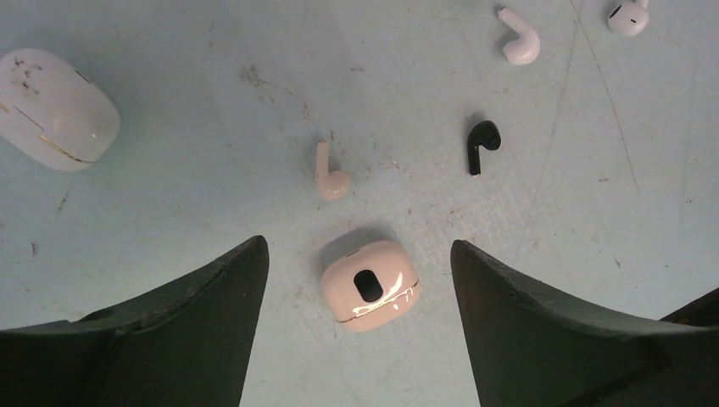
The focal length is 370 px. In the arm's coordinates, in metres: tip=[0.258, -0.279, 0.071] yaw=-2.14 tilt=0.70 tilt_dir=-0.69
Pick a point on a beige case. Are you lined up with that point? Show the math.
Beige case: pixel (381, 258)
Going straight down, the gripper lands at: (346, 213)
Offset right in the image ~ 0.017 m
Offset up in the image ~ -0.020 m
Image right, in the arm's axes = (cos(yaw), sin(yaw)) = (cos(-2.14), sin(-2.14)) = (-0.539, -0.842)
Image up, in the arm's axes = (-sin(yaw), cos(yaw)) = (0.842, -0.539)
Move = offset right * image right + offset up * image up = 0.017 * (-0.539, -0.842) + (-0.020) * (0.842, -0.539) = (-0.026, -0.004) m
Target = tip + move = (0.258, -0.279) + (-0.026, -0.004) = (0.232, -0.283) m
Distance to move = sqrt((-0.026)**2 + (-0.004)**2) = 0.026 m
Lined up (within 0.02 m)? 0.026 >= 0.02, so no
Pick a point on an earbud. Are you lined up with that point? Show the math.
Earbud: pixel (333, 182)
Going straight down, the gripper lands at: (346, 213)
Offset right in the image ~ -0.008 m
Offset up in the image ~ 0.020 m
Image right, in the arm's axes = (cos(yaw), sin(yaw)) = (cos(-2.14), sin(-2.14)) = (-0.539, -0.842)
Image up, in the arm's axes = (-sin(yaw), cos(yaw)) = (0.842, -0.539)
Move = offset right * image right + offset up * image up = -0.008 * (-0.539, -0.842) + 0.020 * (0.842, -0.539) = (0.021, -0.004) m
Target = tip + move = (0.258, -0.279) + (0.021, -0.004) = (0.279, -0.283) m
Distance to move = sqrt(0.021**2 + (-0.004)**2) = 0.021 m
Lined up (within 0.02 m)? 0.021 >= 0.02, so no
